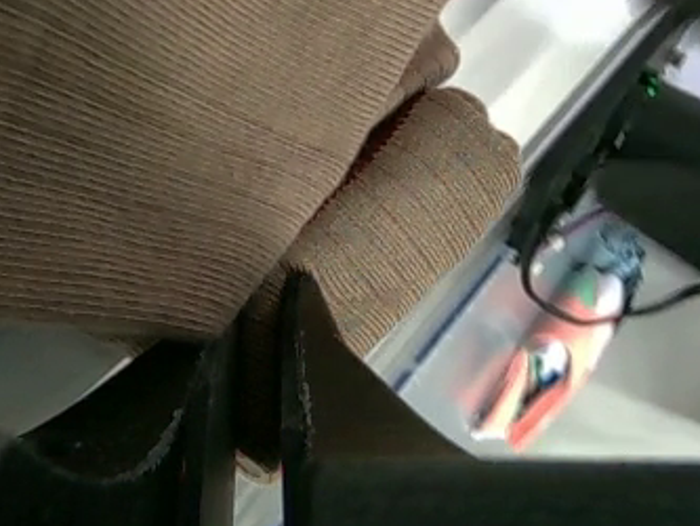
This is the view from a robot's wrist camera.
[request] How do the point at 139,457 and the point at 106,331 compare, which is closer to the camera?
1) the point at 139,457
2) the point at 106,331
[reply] 1
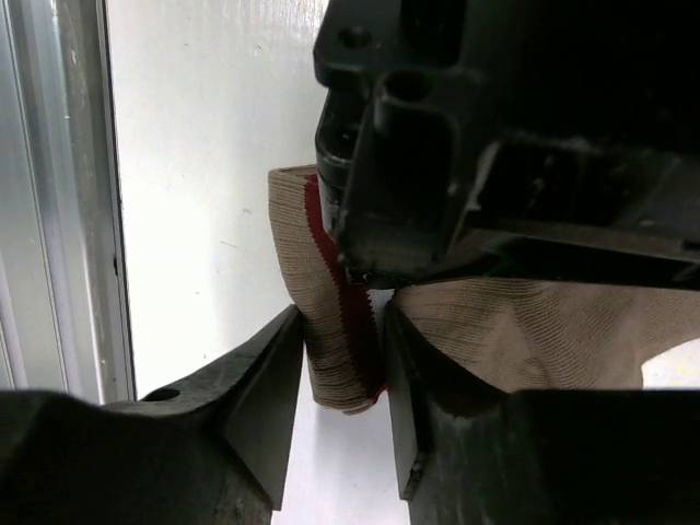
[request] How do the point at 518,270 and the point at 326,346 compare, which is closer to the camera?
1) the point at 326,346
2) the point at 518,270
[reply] 2
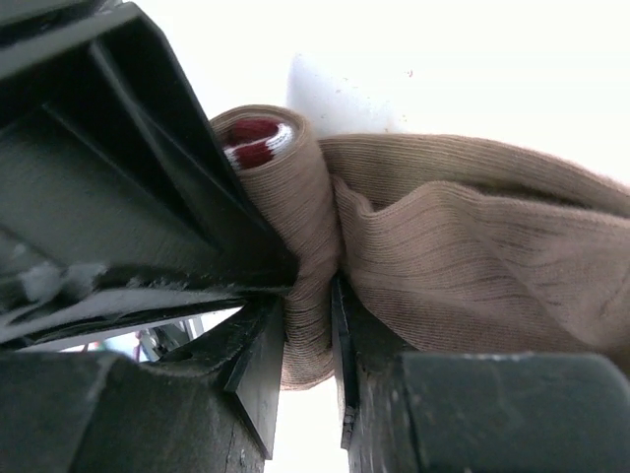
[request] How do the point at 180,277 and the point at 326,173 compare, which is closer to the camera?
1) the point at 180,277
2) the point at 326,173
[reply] 1
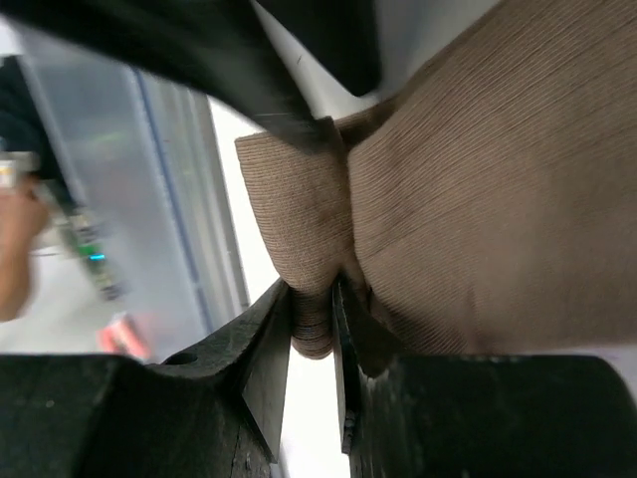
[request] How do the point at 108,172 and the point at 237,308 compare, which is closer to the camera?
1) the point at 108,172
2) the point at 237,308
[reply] 2
